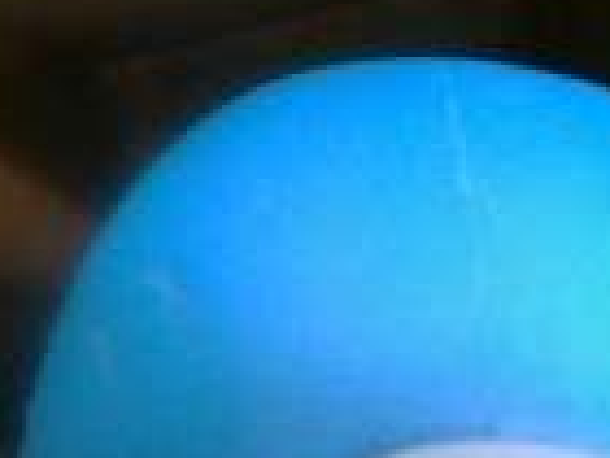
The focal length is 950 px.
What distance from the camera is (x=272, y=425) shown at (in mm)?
76

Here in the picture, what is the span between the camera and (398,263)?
0.261 feet

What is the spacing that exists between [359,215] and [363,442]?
19 millimetres

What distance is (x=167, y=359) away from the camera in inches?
3.18

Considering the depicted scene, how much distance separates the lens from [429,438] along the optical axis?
0.243ft

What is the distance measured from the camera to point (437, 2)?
0.787ft

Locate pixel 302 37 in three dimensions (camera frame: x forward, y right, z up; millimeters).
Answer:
(241, -1, 47)

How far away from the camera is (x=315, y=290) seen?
0.08 m

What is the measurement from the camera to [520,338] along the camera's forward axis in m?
0.08

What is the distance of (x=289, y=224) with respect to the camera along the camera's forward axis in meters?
0.08

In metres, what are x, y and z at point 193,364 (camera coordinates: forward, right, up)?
(0.080, -0.009, -0.012)

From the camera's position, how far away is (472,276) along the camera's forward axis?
79 millimetres

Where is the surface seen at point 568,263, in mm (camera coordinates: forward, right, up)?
(81, 22, -3)
